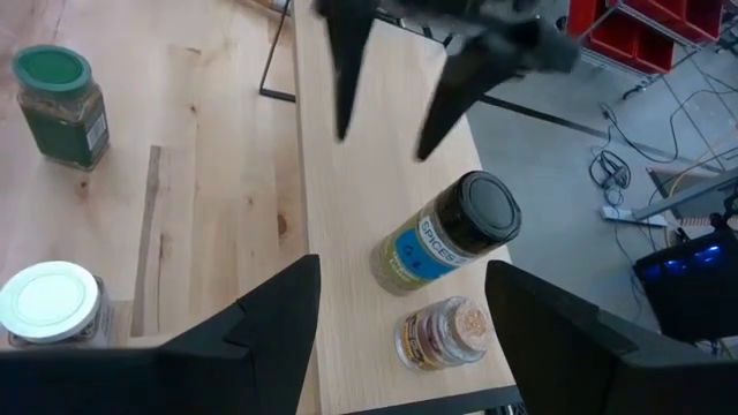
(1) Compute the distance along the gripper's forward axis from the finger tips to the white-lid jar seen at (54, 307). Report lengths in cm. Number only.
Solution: 8.5
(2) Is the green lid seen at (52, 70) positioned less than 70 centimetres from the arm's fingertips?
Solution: yes
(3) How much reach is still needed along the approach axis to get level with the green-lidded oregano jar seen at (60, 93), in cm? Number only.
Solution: 19.3
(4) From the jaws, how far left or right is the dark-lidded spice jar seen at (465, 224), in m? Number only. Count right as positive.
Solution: 0.039
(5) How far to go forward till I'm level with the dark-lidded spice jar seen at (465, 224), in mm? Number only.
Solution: 85
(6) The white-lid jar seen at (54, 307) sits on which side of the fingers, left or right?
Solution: left
